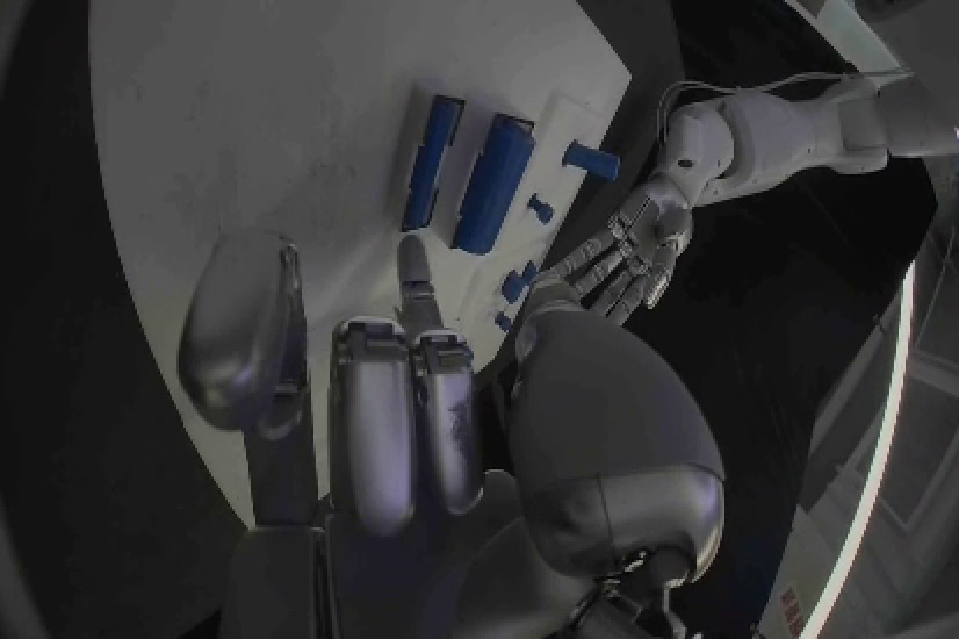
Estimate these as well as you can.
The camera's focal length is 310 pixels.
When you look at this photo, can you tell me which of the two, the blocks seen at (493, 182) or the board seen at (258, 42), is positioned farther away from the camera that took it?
The more distant is the blocks.
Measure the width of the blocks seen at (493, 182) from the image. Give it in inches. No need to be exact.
1 inch
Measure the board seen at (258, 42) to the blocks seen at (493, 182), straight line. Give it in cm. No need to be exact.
Around 13 centimetres, point to point.
